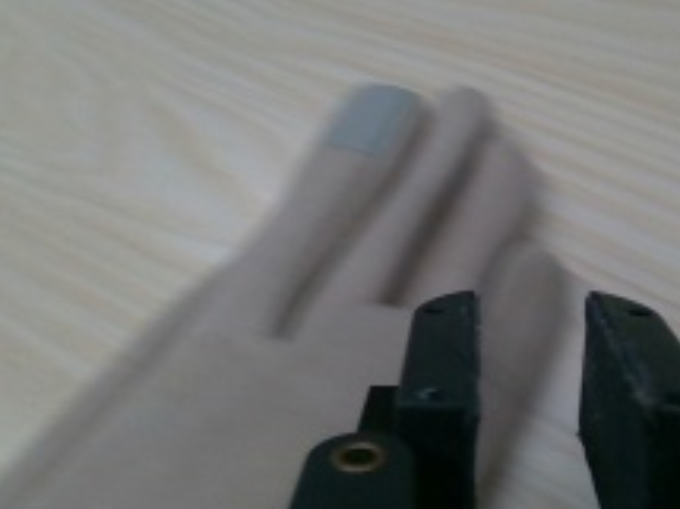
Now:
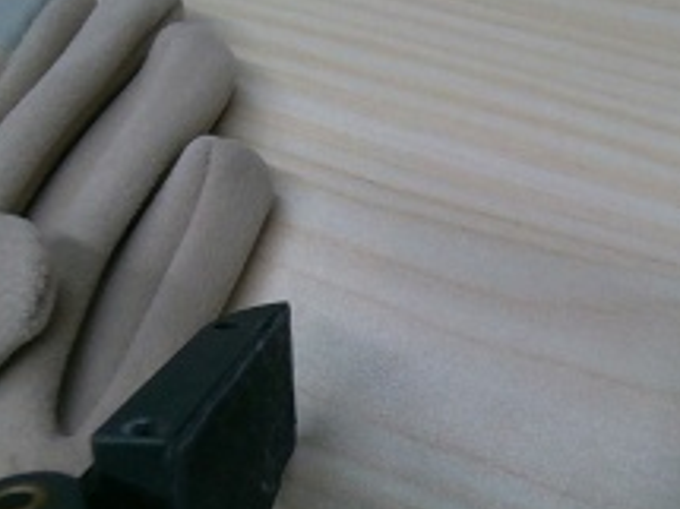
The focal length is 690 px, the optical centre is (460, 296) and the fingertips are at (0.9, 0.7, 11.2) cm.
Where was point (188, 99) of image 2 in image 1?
[506, 209]
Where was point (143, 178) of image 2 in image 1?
[475, 273]
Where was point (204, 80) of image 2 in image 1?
[516, 192]
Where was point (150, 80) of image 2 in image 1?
[476, 190]
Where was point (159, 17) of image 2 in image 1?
[479, 133]
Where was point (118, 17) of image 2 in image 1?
[454, 135]
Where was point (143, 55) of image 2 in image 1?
[469, 167]
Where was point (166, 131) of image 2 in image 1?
[491, 235]
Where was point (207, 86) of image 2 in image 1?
[518, 198]
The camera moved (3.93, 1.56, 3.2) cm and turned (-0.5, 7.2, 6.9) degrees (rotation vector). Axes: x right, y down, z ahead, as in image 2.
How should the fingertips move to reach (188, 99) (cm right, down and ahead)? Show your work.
Same point in image 1: (506, 209)
Lens distortion: small
Corrected for the turn = (506, 209) rotated by (0.5, -7.2, -6.9) degrees = (408, 203)
Disparity in x = 408 - 188 = 220 px
Pixels from centre = 408 - 460 = -52 px
Depth = (focal length * move right - pixels from centre * move ahead) / disparity = (690 * 3.93 - (-52) * 3.2) / 220 = (2711.7 - (-166.4)) / 220 = 2878.1 / 220 = 13.1 cm
Right of the camera = (x - centre x) * depth / focal length = (188 - 460) * 13.1 / 690 = -5.2 cm
Down from the camera = (y - centre y) * depth / focal length = (99 - 296) * 13.1 / 690 = -3.7 cm
From the fingertips = (right, down, depth) - fingertips = (-5.2, -3.7, 13.1) - (0.9, 0.7, 11.2) = (-6.1, -4.4, 1.9) cm
Between the fingers? no
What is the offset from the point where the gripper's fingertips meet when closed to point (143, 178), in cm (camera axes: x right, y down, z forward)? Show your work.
Same point in image 1: (475, 273)
Lens distortion: small
Corrected for the turn = (475, 273) rotated by (0.5, -7.2, -6.9) degrees = (385, 270)
Disparity in x = 385 - 143 = 242 px
Pixels from centre = 385 - 460 = -75 px
Depth = (focal length * move right - pixels from centre * move ahead) / disparity = (690 * 3.93 - (-75) * 3.2) / 242 = (2711.7 - (-240)) / 242 = 2951.7 / 242 = 12.2 cm
Right of the camera = (x - centre x) * depth / focal length = (143 - 460) * 12.2 / 690 = -5.6 cm
Down from the camera = (y - centre y) * depth / focal length = (178 - 296) * 12.2 / 690 = -2.1 cm
From the fingertips = (right, down, depth) - fingertips = (-5.6, -2.1, 12.2) - (0.9, 0.7, 11.2) = (-6.5, -2.8, 1.0) cm
Between the fingers? no
